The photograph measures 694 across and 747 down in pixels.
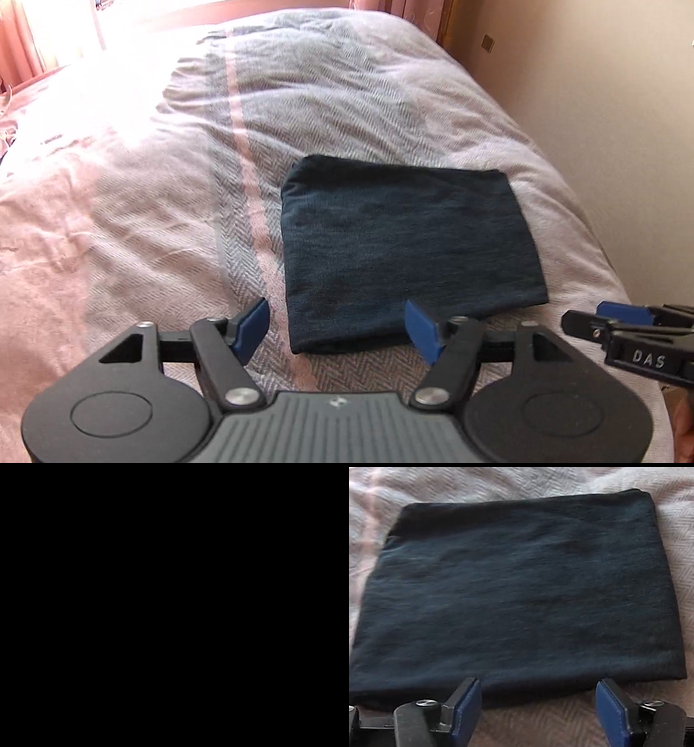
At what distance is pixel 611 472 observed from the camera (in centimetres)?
43.8

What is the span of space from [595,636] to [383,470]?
474 mm

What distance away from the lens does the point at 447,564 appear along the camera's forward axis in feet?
1.286

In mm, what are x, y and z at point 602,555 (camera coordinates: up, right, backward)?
(48, 76, -344)

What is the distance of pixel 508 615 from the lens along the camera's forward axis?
0.336m

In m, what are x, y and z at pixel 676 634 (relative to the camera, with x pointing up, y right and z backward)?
(-0.023, 0.126, -0.286)

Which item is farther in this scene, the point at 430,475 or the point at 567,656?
the point at 430,475

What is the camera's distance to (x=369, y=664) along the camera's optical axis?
0.340 m

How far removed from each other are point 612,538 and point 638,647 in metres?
0.118

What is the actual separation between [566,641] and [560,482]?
0.784ft

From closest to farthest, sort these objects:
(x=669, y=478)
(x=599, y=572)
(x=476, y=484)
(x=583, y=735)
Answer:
1. (x=583, y=735)
2. (x=599, y=572)
3. (x=669, y=478)
4. (x=476, y=484)

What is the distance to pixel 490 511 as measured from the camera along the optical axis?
0.418 metres

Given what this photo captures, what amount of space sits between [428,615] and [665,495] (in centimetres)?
28.6

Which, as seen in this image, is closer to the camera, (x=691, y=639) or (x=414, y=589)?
(x=691, y=639)

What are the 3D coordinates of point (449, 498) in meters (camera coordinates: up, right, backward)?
(0.149, -0.101, -0.497)

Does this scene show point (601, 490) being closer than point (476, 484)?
Yes

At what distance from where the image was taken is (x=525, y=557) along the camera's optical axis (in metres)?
0.368

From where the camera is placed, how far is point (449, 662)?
323mm

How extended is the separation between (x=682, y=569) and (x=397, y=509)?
39.1 cm

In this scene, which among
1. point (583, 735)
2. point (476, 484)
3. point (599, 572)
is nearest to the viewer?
point (583, 735)

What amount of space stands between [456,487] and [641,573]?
0.302m

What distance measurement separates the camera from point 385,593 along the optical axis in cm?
39.3

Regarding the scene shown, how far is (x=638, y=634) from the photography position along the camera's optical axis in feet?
0.962
